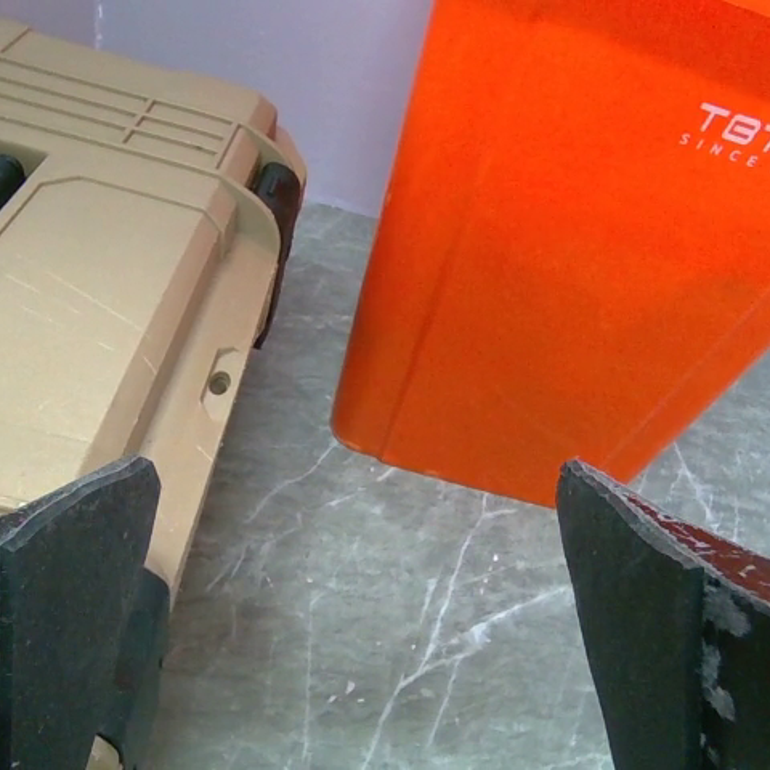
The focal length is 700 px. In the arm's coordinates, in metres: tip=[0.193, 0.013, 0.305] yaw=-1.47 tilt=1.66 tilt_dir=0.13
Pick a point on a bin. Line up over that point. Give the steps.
Bin: pixel (666, 159)
Spot straight below the gripper: below the picture
Error right in the picture ~ 0.140 m
Error up in the picture ~ 0.209 m
Picture right, in the arm's axes = (cos(yaw), sin(yaw)) = (cos(-1.47), sin(-1.47)) = (0.101, -0.995)
Picture up, in the arm's axes = (-sin(yaw), cos(yaw)) = (0.995, 0.101)
Move = error right * picture right + error up * picture up = 0.140 * (0.101, -0.995) + 0.209 * (0.995, 0.101) = (0.222, -0.118) m
Goal = tip + move = (0.193, 0.013) + (0.222, -0.118) = (0.415, -0.105) m
Length of the move = sqrt(0.222**2 + (-0.118)**2) = 0.251 m
Lined up to begin with (within 0.02 m)? 0.251 >= 0.02, so no
